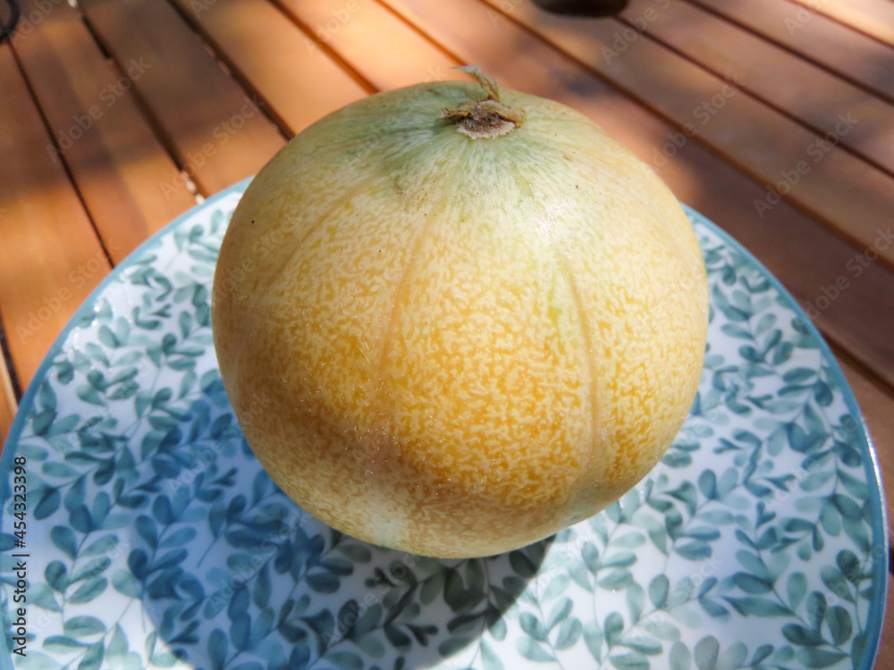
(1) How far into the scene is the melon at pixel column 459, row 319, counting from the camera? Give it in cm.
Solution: 24.0
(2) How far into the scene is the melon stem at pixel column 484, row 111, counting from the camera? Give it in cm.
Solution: 27.7
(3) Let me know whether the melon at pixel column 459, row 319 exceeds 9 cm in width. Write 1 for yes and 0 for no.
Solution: 1
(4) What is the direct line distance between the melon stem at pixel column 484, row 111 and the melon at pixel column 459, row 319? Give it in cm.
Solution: 7.7
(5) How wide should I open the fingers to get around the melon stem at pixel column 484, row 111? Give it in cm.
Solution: 1.9
